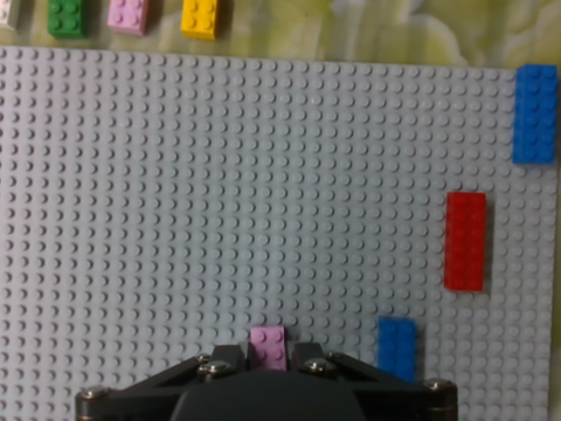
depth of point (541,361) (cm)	26.2
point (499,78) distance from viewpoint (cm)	26.4
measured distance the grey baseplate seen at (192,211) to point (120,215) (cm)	3.5
